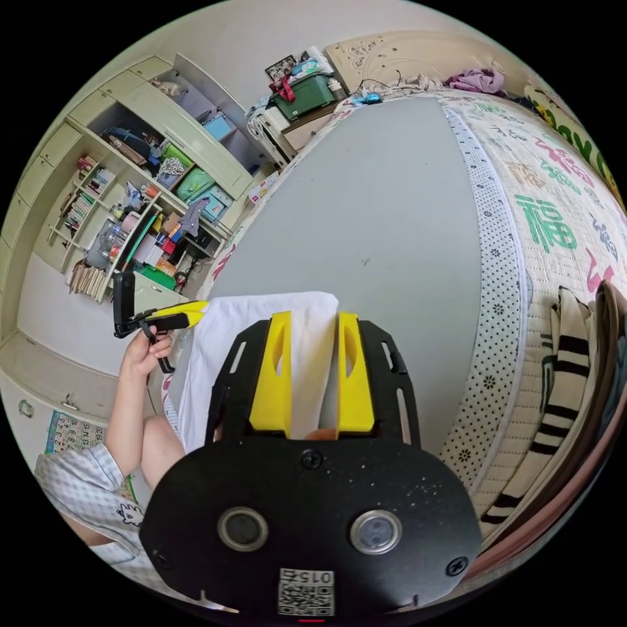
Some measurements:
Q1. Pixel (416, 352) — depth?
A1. Approx. 15cm

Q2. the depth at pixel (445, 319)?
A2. Approx. 14cm

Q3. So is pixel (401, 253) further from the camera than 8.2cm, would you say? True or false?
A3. True

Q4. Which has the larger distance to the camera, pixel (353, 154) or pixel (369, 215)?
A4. Pixel (353, 154)

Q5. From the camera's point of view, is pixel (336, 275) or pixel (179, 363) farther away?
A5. Pixel (179, 363)

